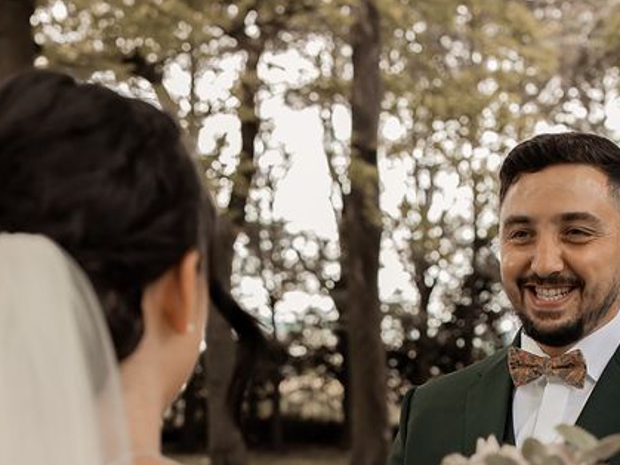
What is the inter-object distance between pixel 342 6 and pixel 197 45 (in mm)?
3749

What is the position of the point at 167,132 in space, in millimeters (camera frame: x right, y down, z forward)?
(-217, -152, 1861)

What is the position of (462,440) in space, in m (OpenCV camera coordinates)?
(0.43, 0.59, 3.46)

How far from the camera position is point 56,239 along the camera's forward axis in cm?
183

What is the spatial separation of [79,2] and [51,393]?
12.2m

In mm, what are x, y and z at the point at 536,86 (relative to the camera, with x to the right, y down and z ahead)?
(4044, -2603, 21734)

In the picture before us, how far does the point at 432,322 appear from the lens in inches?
800

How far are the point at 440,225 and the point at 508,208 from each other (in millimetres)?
16491

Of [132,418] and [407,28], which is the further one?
[407,28]

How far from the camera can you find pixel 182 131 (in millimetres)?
1940

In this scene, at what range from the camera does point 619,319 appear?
3.43 meters

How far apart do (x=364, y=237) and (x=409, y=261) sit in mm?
4458

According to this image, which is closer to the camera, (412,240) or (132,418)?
(132,418)

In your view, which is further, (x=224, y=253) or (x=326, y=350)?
(x=326, y=350)

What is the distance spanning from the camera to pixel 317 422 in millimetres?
21072

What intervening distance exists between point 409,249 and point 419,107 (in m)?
3.88

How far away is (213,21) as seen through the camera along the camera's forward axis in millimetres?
13418

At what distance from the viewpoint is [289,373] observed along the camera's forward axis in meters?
20.7

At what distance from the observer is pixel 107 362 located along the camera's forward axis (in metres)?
1.85

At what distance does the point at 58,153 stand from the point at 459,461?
2.91 ft

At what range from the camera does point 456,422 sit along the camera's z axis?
351 cm

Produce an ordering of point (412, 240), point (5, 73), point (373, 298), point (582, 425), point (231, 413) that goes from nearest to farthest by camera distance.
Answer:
point (231, 413), point (582, 425), point (5, 73), point (373, 298), point (412, 240)

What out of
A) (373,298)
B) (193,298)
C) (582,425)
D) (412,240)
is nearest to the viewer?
(193,298)
